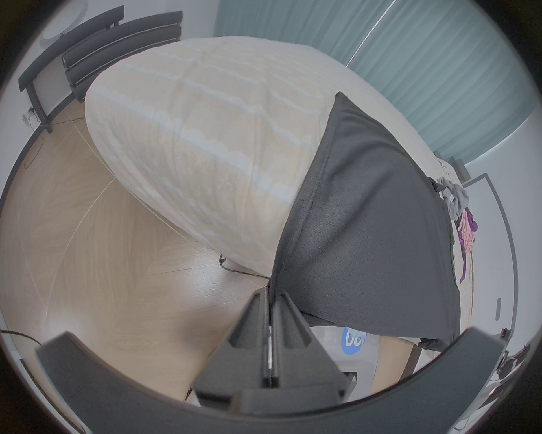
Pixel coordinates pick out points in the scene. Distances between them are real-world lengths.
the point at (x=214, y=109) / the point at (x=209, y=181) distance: 9.2 centimetres
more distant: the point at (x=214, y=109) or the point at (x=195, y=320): the point at (x=195, y=320)
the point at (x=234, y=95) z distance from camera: 15.7 centimetres
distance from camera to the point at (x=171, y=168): 13.3 centimetres
